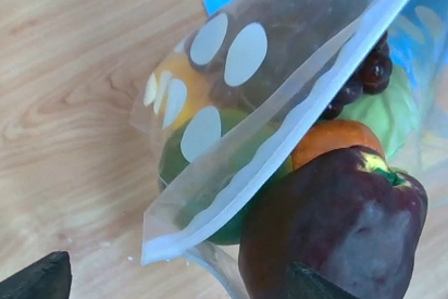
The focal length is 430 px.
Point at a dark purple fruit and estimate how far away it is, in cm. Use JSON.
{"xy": [346, 215], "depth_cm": 15.8}
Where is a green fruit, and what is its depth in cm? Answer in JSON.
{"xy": [172, 163], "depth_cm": 22.0}
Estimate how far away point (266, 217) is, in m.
0.179
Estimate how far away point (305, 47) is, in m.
0.161
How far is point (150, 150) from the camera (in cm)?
35.1
